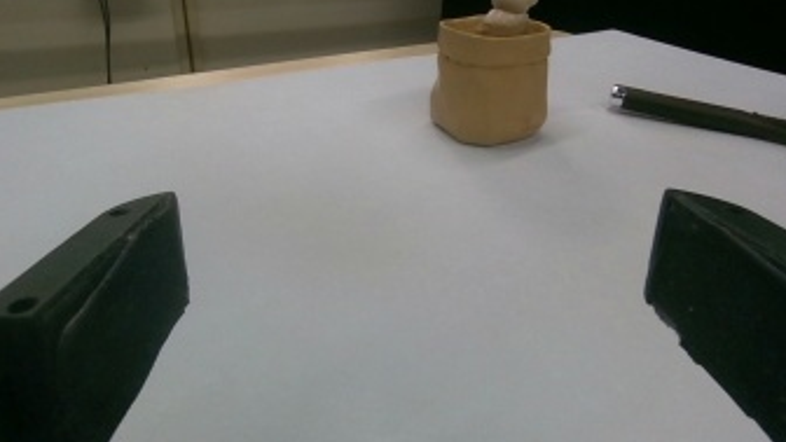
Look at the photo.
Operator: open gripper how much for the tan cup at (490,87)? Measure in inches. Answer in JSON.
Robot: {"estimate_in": 2.9}
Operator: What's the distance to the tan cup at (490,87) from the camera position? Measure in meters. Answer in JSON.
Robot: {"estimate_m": 0.336}
